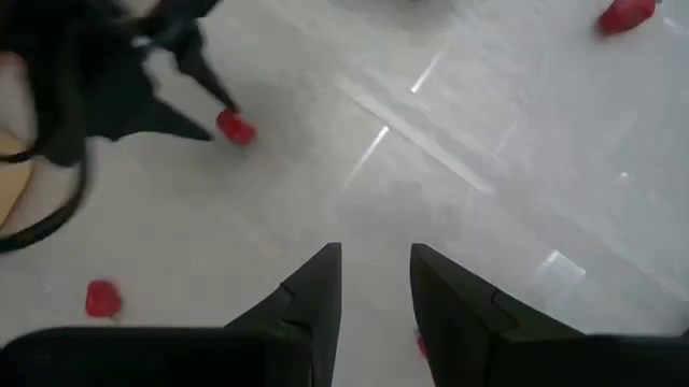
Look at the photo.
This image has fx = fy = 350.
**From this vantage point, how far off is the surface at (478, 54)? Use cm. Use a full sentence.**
Along the camera's viewing axis, the surface at (478, 54) is 30.8 cm out.

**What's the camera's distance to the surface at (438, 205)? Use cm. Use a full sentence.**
In camera coordinates, the surface at (438, 205) has a depth of 31.5 cm.

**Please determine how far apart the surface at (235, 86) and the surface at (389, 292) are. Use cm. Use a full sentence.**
The segment joining the surface at (235, 86) and the surface at (389, 292) has a length of 25.0 cm.

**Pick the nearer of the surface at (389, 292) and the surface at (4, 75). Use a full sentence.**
In this photo, of the surface at (389, 292) and the surface at (4, 75), the one closer to the camera is the surface at (389, 292).

